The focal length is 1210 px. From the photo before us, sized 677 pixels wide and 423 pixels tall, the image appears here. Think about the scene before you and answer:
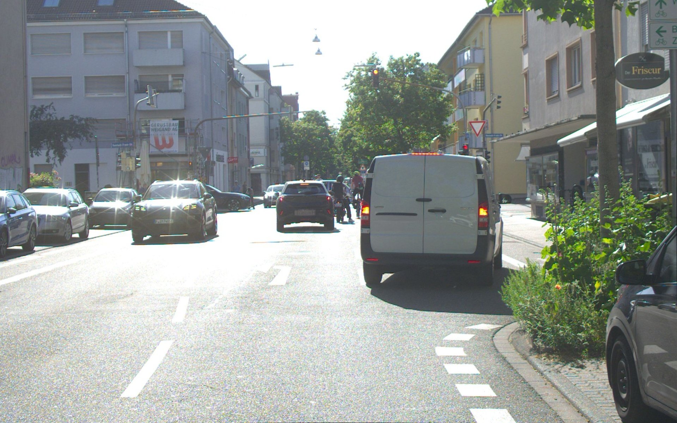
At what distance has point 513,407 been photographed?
847cm

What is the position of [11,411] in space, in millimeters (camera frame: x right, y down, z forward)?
(-2222, 1387, 8270)

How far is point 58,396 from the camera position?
8892 millimetres

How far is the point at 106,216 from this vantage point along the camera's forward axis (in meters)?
43.0

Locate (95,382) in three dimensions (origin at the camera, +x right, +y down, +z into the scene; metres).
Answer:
(-1.88, 1.37, 9.46)

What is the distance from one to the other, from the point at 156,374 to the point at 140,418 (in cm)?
166

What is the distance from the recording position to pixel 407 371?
391 inches

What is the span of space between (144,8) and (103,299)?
6567 cm

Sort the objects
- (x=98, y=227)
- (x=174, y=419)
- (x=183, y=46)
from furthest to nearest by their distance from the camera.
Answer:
(x=183, y=46) → (x=98, y=227) → (x=174, y=419)

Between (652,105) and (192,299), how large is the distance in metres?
14.6

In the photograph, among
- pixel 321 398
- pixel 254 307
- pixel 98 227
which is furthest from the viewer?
pixel 98 227

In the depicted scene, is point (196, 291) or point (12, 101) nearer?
point (196, 291)

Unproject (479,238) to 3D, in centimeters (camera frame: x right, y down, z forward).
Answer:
(193, 41, 1632)

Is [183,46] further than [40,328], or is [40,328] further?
[183,46]

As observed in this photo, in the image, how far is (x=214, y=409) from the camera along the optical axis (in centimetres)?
831

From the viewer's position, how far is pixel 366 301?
1560cm

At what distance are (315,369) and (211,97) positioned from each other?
69.8 metres

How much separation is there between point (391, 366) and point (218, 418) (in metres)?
2.61

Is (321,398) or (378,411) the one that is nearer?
(378,411)

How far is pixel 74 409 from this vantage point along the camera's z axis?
8295 mm

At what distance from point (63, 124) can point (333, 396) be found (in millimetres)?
63996

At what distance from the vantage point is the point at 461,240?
644 inches

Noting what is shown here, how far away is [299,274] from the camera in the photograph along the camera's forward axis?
781 inches
